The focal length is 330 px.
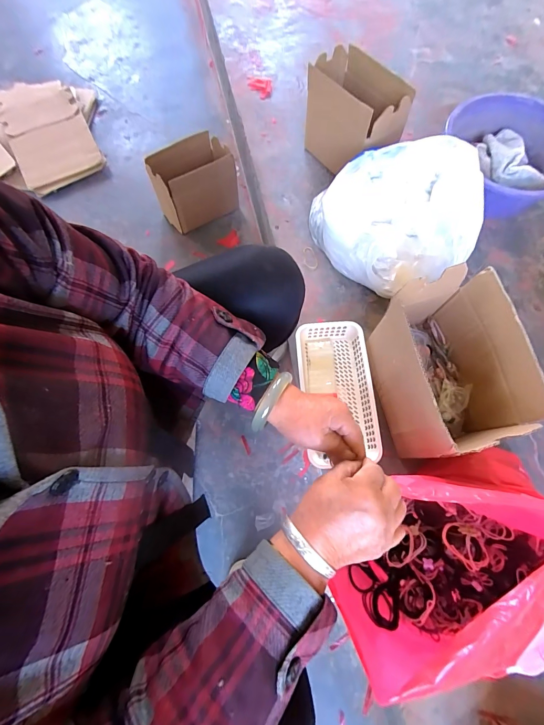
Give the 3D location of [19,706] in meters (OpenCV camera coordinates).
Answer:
(-0.138, 0.188, 0.181)

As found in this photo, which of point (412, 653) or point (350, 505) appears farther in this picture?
point (412, 653)

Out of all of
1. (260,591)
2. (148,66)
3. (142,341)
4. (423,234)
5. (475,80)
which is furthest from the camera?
(148,66)

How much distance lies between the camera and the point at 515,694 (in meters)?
0.511

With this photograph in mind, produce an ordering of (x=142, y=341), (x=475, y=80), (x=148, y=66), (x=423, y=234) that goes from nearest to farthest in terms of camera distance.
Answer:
(x=142, y=341)
(x=423, y=234)
(x=475, y=80)
(x=148, y=66)

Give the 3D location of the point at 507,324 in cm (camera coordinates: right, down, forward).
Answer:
(33.3, -5.3, 46.7)

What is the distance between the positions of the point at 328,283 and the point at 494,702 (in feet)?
2.477

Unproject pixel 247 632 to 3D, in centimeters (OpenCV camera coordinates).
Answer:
(-1.9, 20.7, 25.4)

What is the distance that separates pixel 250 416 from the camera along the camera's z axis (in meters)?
0.838

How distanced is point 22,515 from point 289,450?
0.644 metres

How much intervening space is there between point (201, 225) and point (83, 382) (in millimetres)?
875

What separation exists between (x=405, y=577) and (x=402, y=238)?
552 millimetres

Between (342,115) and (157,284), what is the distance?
22.71 inches

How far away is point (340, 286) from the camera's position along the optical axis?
720 mm

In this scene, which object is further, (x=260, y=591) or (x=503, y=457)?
(x=503, y=457)

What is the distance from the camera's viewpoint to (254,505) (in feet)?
2.478

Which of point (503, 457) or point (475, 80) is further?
point (475, 80)

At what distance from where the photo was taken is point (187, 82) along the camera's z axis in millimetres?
1260

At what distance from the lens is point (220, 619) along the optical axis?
26.3 centimetres

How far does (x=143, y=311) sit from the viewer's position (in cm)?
34.7

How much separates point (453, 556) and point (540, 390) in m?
0.260

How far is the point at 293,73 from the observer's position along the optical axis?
0.942 metres

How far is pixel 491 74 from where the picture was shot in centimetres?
93.4
